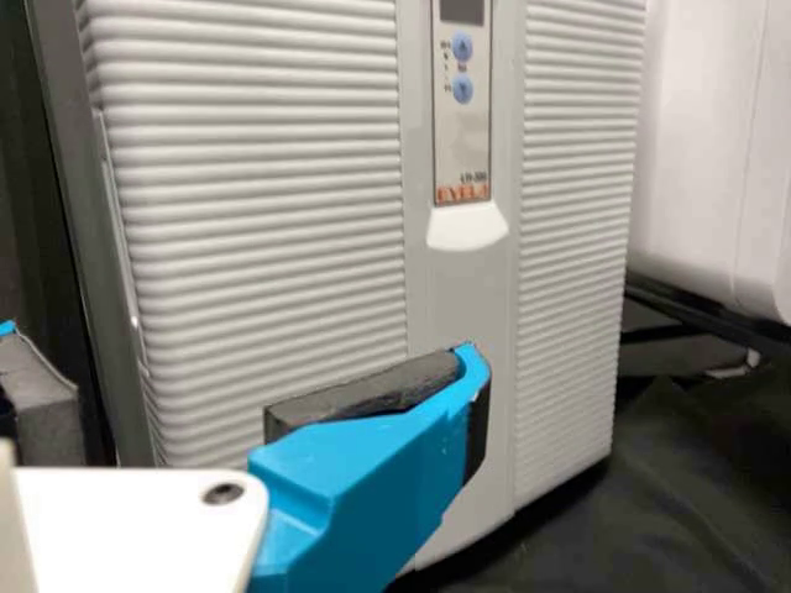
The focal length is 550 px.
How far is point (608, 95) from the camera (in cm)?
31.4
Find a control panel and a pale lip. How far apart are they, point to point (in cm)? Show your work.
Control panel: at (464, 124), depth ≈ 26.6 cm
Pale lip: at (469, 227), depth ≈ 28.0 cm
Difference across the image ≈ 4.8 cm
Depth difference = 28.0 - 26.6 = 1.4 cm
Straight-line distance = √(difference across the image² + depth difference²) = √(4.8² + 1.4²) = 5.0 cm
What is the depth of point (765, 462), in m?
0.42
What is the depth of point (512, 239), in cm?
29.6
